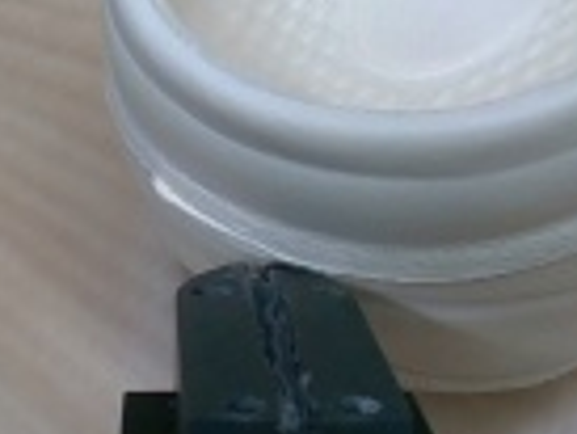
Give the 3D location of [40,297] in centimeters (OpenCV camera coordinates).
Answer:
(-4.5, 1.4, 16.1)

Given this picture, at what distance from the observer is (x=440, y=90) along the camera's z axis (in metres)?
0.137

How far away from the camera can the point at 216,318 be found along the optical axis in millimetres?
96

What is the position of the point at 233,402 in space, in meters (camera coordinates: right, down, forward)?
(-0.005, 0.016, 0.080)

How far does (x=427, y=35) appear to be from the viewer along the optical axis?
14.6cm

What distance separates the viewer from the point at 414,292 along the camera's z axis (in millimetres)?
107

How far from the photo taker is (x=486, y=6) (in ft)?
0.480

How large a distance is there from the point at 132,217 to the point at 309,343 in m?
0.084

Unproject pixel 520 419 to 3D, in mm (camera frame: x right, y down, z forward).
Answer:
(35, 31, 143)

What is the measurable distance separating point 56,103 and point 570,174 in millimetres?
115

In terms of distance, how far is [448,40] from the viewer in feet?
0.474

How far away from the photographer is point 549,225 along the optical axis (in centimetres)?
11.2

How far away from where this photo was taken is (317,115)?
9.7cm

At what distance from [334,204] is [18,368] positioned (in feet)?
0.256

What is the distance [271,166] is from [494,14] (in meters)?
0.058

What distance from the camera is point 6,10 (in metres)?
0.194

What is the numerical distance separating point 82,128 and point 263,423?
11.2cm

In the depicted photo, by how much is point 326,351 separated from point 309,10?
0.077 metres
